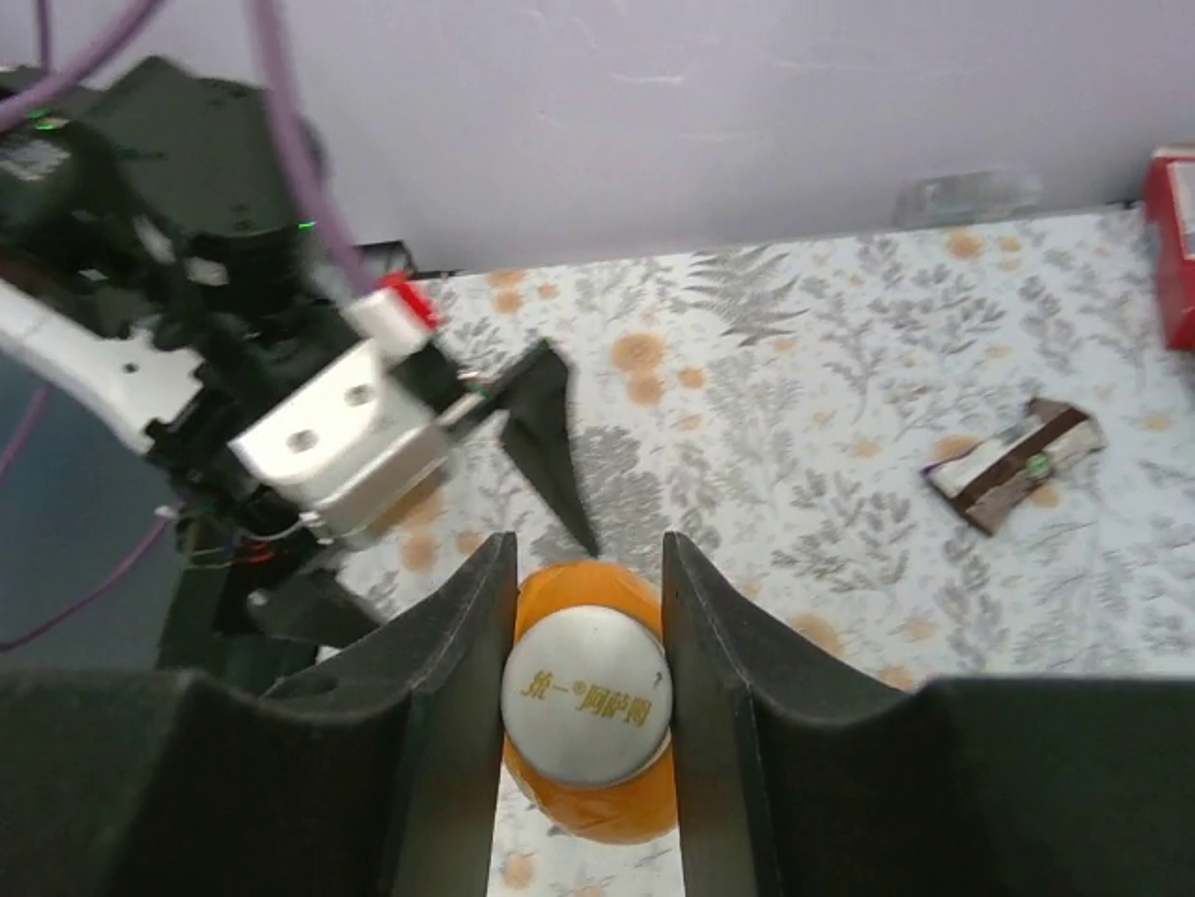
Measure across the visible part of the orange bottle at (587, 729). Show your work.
Actual size: about 5.4 cm
Edges: (582, 561), (591, 838)
Size in the image = sqrt((591 - 582)^2 + (838 - 561)^2) = 277 px
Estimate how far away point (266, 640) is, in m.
0.531
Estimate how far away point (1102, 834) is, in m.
0.030
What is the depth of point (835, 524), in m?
0.511
